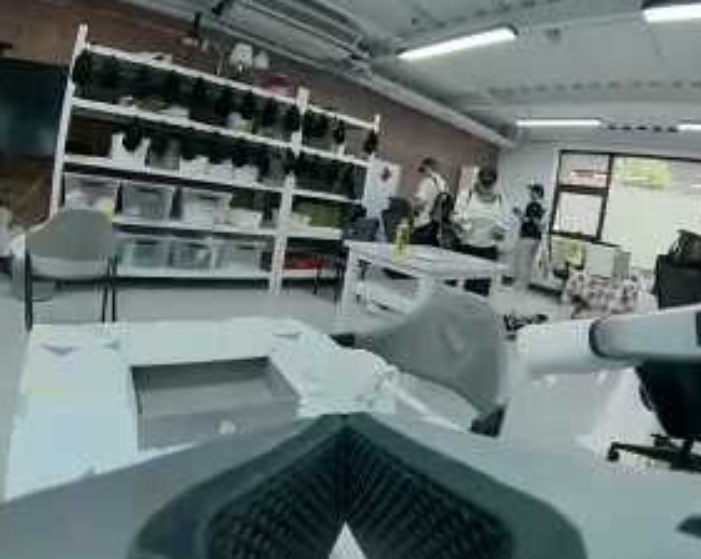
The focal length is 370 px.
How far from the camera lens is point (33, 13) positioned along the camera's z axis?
7.190 ft

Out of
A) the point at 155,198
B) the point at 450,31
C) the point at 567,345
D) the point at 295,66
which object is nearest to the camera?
the point at 567,345

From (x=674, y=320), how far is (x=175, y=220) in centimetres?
330.4

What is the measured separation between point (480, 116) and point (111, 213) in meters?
5.062

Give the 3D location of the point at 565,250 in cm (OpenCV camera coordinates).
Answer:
(322.5, -37.4, 525.4)

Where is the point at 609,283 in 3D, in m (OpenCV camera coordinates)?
(2.231, 0.078, 2.918)

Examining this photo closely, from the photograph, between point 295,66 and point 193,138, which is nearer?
point 193,138

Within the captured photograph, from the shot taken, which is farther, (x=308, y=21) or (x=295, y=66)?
(x=295, y=66)

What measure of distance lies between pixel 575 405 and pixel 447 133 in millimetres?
4515

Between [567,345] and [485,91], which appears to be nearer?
[567,345]

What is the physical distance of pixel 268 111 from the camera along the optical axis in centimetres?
325.7

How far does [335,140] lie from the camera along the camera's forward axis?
380.7cm

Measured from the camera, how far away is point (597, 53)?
3086 millimetres

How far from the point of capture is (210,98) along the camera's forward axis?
2905 mm

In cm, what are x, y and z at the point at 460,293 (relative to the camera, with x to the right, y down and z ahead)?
(33.9, 4.6, 115.0)

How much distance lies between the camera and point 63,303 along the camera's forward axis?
7.701 feet

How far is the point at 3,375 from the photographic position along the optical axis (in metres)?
1.419

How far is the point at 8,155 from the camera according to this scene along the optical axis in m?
2.344

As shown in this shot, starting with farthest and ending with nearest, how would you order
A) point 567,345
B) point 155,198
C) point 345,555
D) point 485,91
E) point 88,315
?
point 485,91, point 155,198, point 88,315, point 345,555, point 567,345

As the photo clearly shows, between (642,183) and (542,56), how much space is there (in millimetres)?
2562

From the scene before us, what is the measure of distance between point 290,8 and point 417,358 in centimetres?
336.9

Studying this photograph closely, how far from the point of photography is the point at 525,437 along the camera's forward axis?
1902 millimetres

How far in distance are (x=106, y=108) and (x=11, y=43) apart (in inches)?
40.83
